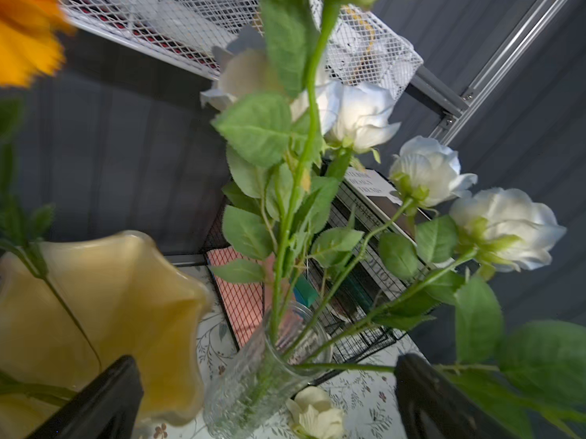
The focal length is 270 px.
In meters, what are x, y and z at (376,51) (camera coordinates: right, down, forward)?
(0.099, -0.194, 0.339)

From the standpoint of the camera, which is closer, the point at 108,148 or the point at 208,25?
the point at 208,25

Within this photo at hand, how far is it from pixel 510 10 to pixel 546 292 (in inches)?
19.28

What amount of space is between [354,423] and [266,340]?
0.311m

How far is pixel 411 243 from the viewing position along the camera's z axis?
0.276 meters

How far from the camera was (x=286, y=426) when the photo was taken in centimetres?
39.3

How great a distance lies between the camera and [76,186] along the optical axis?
34.1 centimetres

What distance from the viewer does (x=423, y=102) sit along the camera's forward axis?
563 mm

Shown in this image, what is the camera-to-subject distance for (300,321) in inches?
11.78

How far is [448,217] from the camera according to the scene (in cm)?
27.8

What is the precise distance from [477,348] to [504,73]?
0.617 metres

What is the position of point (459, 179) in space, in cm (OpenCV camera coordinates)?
(15.3, -3.5, 26.8)

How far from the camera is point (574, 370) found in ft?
0.528

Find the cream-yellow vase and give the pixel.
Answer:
(115, 308)

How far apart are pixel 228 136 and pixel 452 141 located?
687mm

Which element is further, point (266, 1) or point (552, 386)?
point (552, 386)

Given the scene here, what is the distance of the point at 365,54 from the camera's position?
33.7 centimetres

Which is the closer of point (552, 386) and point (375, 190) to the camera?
point (552, 386)
